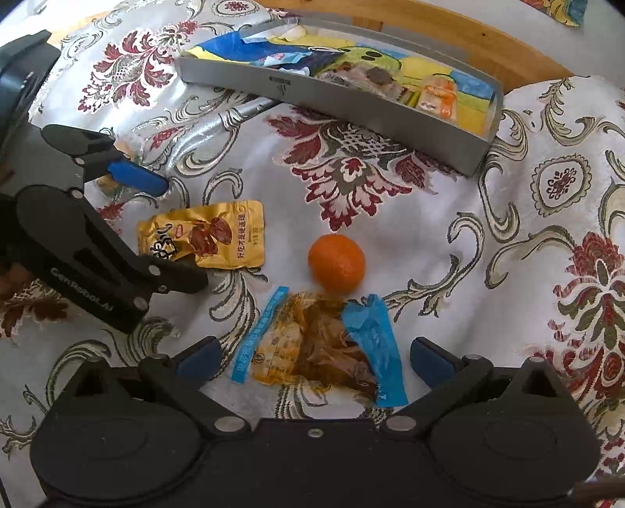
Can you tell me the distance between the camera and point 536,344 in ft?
0.367

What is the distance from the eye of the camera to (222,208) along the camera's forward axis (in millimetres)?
206

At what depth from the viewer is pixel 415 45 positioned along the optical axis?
322mm

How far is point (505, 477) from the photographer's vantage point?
0.034 metres

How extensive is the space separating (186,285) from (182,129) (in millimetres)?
156

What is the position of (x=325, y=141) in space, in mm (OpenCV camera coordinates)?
(7, -101, 215)

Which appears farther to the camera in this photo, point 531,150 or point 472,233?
point 531,150

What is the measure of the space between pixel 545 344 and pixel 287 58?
35.6 centimetres

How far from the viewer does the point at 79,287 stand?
9.4 centimetres

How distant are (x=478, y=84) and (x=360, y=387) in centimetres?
41.4

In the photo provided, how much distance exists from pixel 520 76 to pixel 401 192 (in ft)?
1.122

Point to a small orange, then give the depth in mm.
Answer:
[337,263], 174 mm

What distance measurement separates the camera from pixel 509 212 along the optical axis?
183 millimetres

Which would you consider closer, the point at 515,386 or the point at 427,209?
the point at 515,386

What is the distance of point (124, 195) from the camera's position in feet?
0.718

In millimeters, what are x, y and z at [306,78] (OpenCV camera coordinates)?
(-9, -160, 208)

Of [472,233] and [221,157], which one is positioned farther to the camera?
[221,157]

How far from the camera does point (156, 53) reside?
267mm
